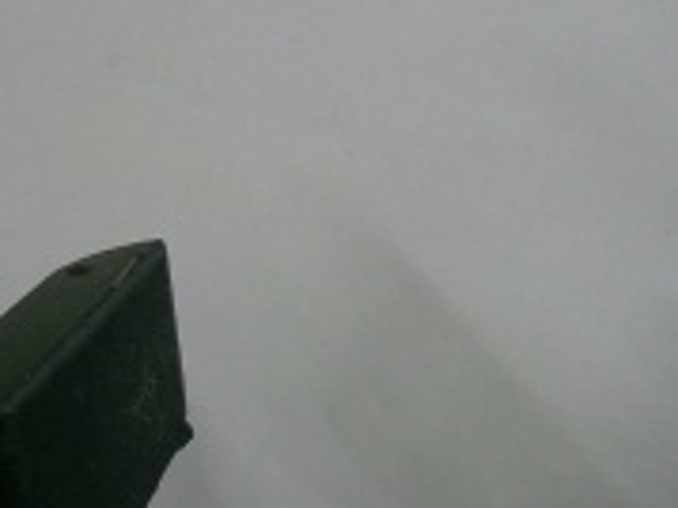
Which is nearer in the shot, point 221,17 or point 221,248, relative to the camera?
point 221,248

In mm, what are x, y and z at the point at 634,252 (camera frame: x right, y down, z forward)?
(46, 0, 125)

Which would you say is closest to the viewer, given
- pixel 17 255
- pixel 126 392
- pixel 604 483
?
pixel 126 392

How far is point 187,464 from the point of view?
0.419 ft

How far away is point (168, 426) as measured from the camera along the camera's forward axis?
0.325 ft

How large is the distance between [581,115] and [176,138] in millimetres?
74

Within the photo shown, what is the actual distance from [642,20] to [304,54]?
63 millimetres

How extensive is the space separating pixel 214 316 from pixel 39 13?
0.088m

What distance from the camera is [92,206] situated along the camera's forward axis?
0.157 m

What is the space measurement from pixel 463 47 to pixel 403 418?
0.071 m

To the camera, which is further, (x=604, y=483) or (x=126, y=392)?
(x=604, y=483)

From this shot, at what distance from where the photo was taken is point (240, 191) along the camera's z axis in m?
0.150

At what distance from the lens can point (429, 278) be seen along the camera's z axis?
0.132 meters

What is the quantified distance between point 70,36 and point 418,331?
10.2cm

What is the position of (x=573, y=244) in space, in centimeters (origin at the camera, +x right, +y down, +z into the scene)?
(3.7, -0.2, 12.8)

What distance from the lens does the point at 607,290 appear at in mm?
123

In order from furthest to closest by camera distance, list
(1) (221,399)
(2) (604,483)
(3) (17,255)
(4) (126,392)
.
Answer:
(3) (17,255) > (1) (221,399) > (2) (604,483) > (4) (126,392)

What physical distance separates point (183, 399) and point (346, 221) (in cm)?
4.9

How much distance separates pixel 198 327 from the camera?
0.456 feet

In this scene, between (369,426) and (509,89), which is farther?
(509,89)

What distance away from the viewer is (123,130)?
0.164 m

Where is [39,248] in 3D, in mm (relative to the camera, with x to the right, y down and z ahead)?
(-53, -1, 155)

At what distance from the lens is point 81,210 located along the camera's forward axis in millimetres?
157
